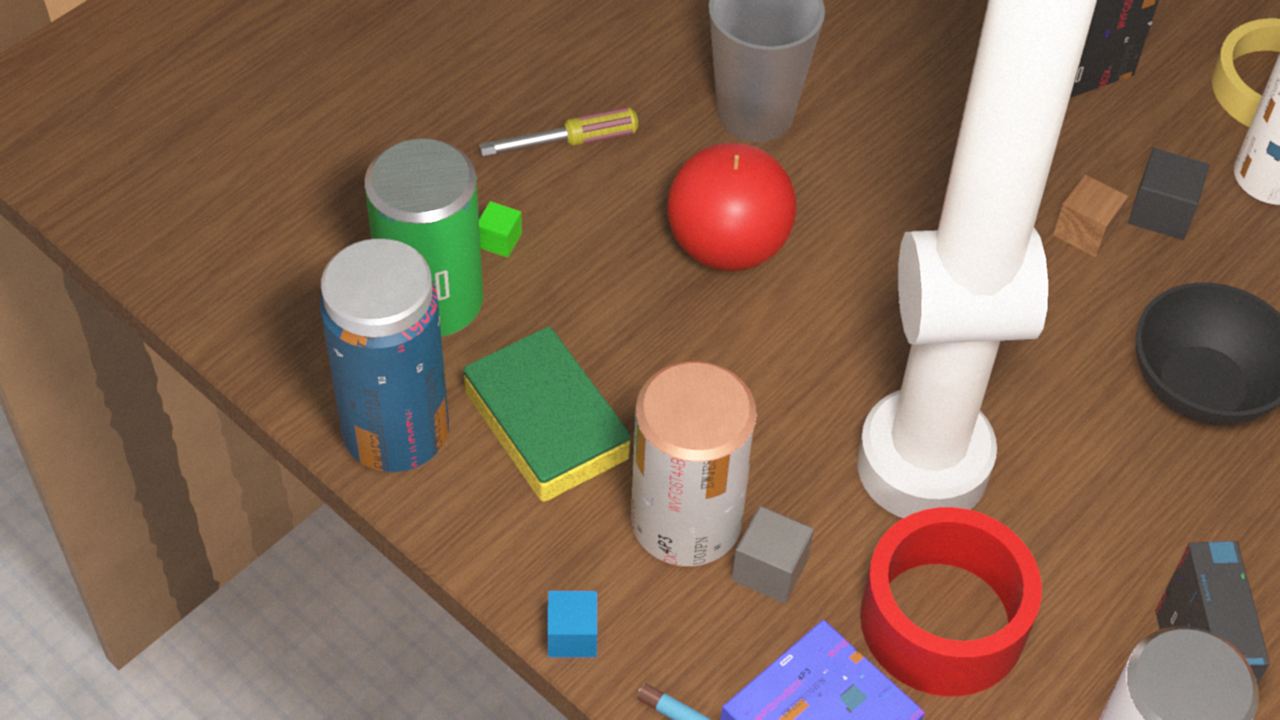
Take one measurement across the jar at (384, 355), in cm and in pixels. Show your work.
Actual size ~ 6.3 cm
Opposite edges: (330, 364), (441, 346)
Size in the image = sqrt((441 - 330)**2 + (364 - 346)**2) = 112 px
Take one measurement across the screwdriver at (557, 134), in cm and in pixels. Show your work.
Actual size ~ 10.9 cm
Opposite edges: (479, 150), (637, 119)
Size in the image = sqrt((637 - 479)**2 + (150 - 119)**2) = 161 px
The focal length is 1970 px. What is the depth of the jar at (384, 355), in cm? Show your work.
Depth = focal length * actual size / size in the image = 1970 * 6.3 / 112 = 110.8 cm
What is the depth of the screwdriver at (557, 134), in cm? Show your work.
Depth = focal length * actual size / size in the image = 1970 * 10.9 / 161 = 133.4 cm
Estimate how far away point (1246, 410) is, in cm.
122.1
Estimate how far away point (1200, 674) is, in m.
0.988
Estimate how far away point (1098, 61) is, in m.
1.365
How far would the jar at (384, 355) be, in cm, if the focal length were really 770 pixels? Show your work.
Depth = focal length * actual size / size in the image = 770 * 6.3 / 112 = 43.3 cm
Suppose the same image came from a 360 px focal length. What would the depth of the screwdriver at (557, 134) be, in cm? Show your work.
Depth = focal length * actual size / size in the image = 360 * 10.9 / 161 = 24.4 cm
